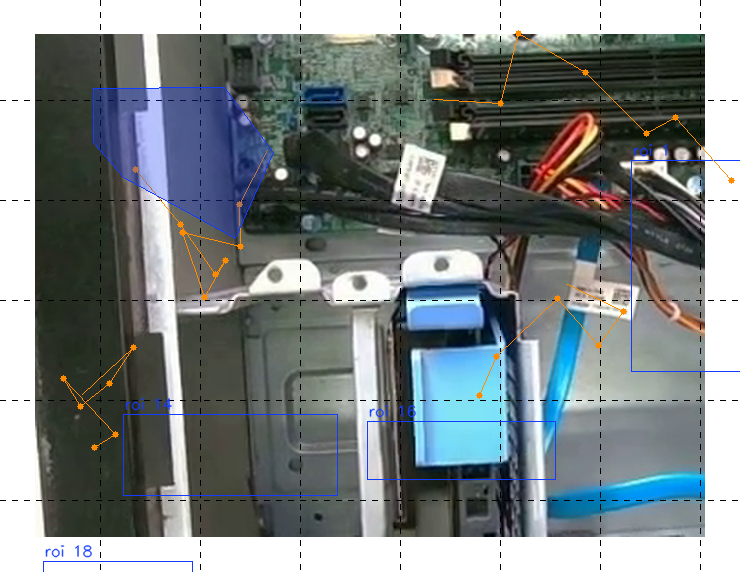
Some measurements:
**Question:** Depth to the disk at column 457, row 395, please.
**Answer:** 6.3 inches

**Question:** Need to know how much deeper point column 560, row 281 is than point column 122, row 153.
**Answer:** 6.2 inches

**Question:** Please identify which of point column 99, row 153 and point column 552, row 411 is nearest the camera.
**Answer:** point column 99, row 153

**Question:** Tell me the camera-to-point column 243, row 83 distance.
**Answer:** 11.4 inches

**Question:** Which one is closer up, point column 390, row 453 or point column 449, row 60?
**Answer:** point column 390, row 453

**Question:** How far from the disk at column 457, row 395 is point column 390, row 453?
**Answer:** 0.8 inches

